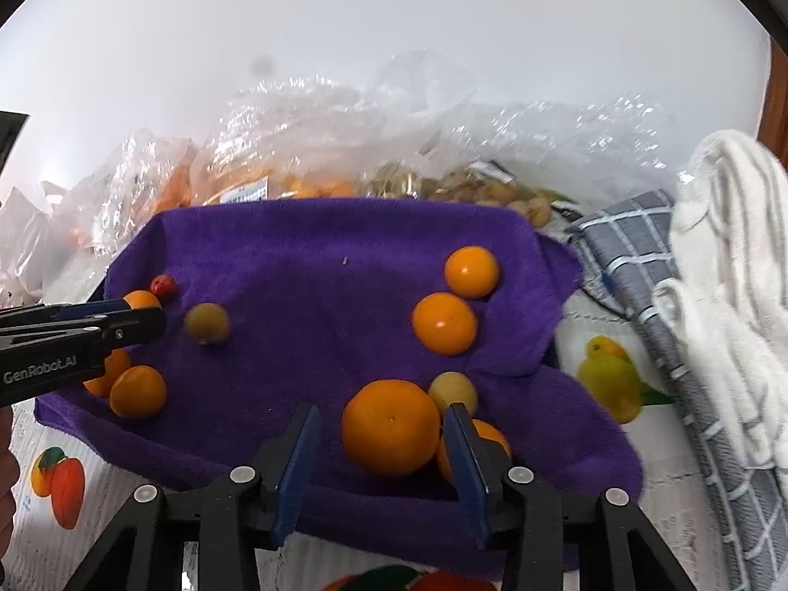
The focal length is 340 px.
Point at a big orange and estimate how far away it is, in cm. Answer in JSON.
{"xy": [391, 427], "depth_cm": 12.6}
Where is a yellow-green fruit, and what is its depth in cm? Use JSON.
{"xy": [206, 323], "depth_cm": 18.2}
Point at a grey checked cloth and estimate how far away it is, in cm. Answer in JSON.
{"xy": [647, 293], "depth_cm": 16.9}
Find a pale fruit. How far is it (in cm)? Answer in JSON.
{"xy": [452, 391], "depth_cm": 14.9}
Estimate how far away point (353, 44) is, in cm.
23.9
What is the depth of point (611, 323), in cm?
19.9
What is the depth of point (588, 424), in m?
0.118
